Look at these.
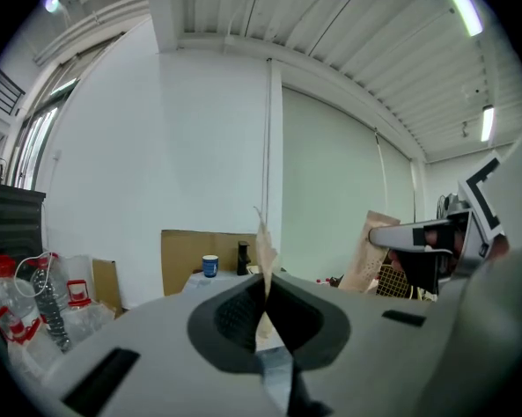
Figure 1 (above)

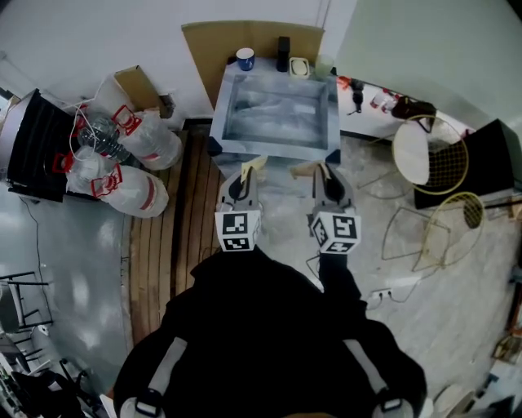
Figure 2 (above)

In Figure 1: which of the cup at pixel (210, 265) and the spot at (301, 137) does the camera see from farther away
The spot at (301, 137)
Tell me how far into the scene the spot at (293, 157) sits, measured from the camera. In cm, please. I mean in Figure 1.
108.1 centimetres
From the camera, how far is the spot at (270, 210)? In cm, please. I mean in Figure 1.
79.4 centimetres
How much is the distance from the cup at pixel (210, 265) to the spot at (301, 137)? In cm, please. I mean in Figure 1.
125.0 centimetres
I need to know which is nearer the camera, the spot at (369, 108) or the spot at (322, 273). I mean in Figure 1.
The spot at (322, 273)
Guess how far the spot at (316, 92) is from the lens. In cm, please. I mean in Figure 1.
121.9 centimetres
